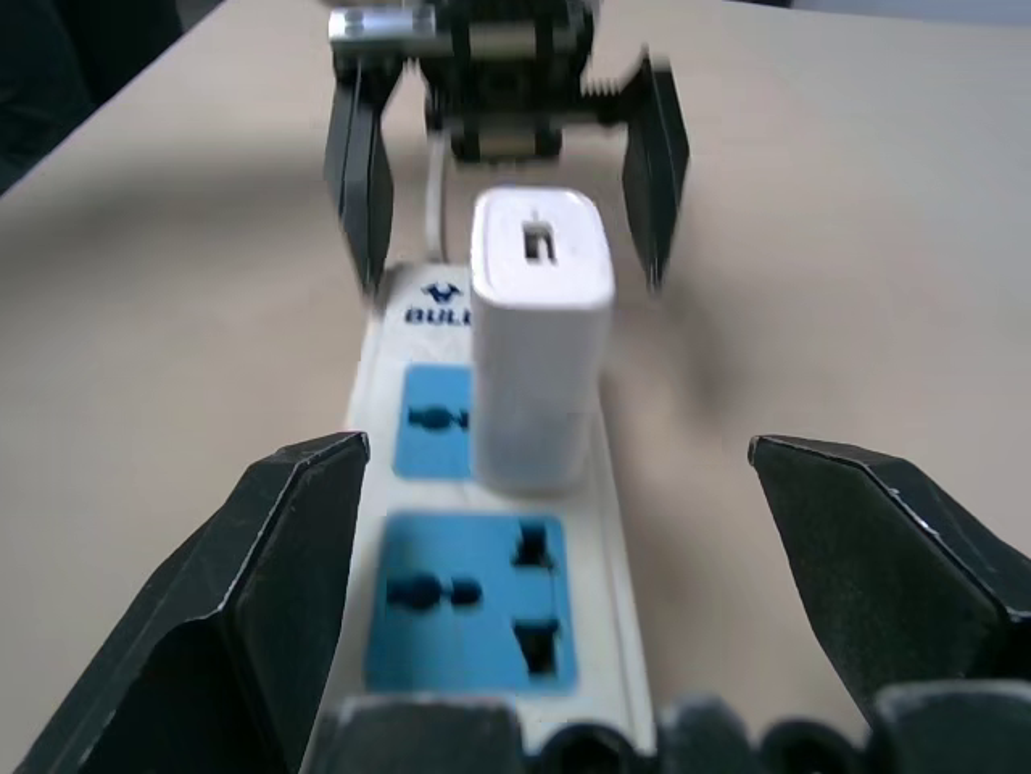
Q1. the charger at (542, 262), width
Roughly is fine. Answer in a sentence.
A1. A gripper closing on the charger at (542, 262) needs an opening of about 2 centimetres.

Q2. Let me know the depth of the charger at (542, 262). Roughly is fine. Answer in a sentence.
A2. The charger at (542, 262) has a depth from the camera of 11 centimetres.

